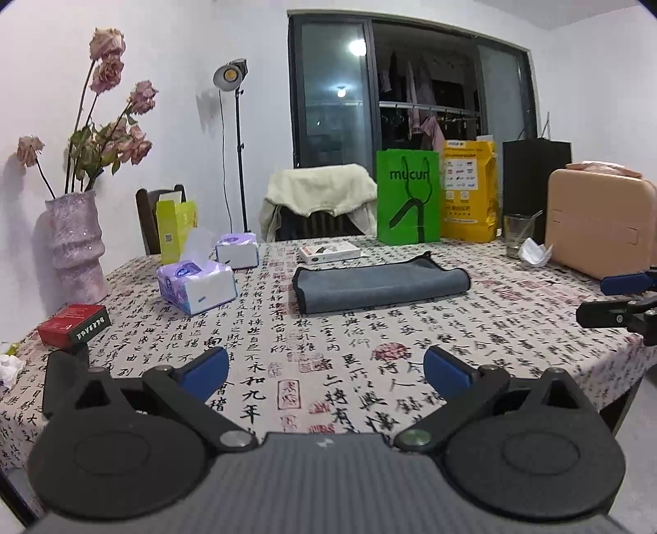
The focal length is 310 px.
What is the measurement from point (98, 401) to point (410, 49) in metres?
4.020

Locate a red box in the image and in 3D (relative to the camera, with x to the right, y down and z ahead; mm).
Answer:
(74,325), at (-387, 79, 348)

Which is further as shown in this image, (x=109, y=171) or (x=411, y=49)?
(x=411, y=49)

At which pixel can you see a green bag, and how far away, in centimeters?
(409, 195), 81.5 centimeters

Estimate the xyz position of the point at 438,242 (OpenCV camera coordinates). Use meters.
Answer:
(0.331, -0.094, 0.869)

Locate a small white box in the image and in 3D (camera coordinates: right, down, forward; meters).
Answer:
(329, 253), at (0.005, -0.047, 0.714)

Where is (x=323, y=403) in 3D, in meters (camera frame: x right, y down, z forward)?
(-0.003, 0.122, 0.269)

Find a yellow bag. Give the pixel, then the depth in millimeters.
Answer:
(468,191), 812 millimeters

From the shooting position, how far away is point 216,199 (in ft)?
5.887

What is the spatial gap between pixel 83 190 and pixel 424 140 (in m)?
3.143

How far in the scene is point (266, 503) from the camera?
41 mm

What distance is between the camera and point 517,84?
2128 mm

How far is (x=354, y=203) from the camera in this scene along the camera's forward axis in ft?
5.382

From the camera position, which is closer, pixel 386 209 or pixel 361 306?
pixel 361 306

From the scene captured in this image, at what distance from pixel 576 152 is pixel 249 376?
3485 mm

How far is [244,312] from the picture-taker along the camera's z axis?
0.471 meters

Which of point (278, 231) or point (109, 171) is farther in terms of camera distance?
point (278, 231)

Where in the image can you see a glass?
(518, 234)

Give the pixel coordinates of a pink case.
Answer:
[600,218]

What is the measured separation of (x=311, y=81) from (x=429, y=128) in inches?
54.96

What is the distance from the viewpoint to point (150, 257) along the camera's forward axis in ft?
2.857

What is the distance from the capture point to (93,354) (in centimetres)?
33.6

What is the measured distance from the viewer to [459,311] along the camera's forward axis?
0.434 meters
